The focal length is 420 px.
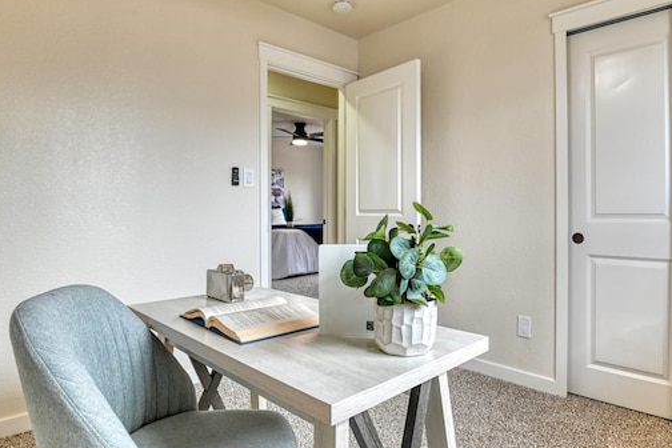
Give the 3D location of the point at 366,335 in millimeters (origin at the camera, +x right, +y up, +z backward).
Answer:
(76, -274, -1034)

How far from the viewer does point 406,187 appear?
2701mm

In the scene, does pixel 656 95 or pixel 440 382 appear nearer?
pixel 440 382

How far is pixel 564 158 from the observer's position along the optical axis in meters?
2.15

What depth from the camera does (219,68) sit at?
250 cm

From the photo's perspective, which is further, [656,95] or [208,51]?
[208,51]

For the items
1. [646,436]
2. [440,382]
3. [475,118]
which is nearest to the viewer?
[440,382]

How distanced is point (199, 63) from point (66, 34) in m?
0.64

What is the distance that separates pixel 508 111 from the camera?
237 cm

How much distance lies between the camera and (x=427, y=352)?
0.91m

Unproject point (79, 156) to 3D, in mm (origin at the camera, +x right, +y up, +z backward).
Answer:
(-1237, 328, -2067)

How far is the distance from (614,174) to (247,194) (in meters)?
2.06

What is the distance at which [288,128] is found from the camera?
296 inches

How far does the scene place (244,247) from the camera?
2641mm

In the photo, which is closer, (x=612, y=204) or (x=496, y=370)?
(x=612, y=204)

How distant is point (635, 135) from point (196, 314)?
212cm

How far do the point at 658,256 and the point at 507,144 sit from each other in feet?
3.08

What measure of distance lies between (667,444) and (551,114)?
5.30 feet

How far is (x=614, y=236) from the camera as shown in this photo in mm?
2045

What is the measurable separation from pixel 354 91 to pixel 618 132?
175cm

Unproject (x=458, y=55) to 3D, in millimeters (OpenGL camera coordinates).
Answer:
(786, 1083, -2602)

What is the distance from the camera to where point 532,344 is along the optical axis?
91.0 inches

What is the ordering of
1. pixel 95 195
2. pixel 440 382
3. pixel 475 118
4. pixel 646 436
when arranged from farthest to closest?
pixel 475 118 > pixel 95 195 > pixel 646 436 > pixel 440 382
